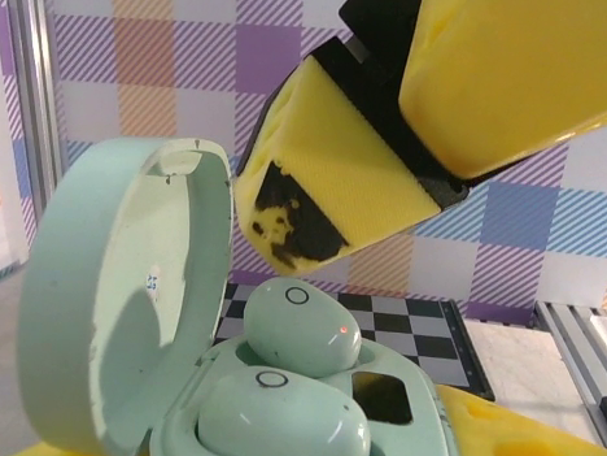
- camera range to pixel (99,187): 6.1 centimeters
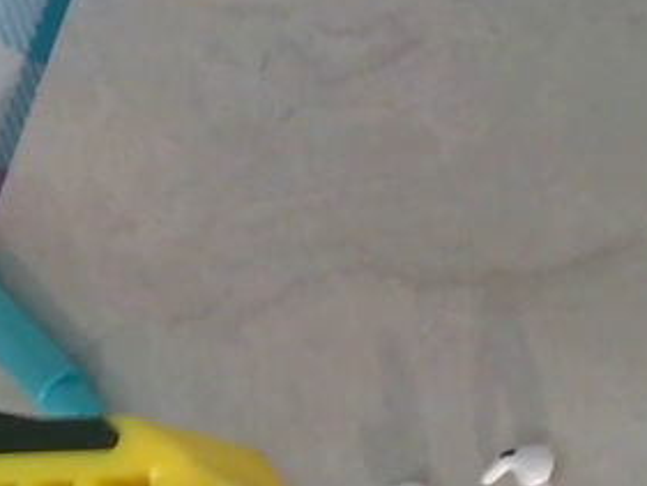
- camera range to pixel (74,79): 63.4 centimeters
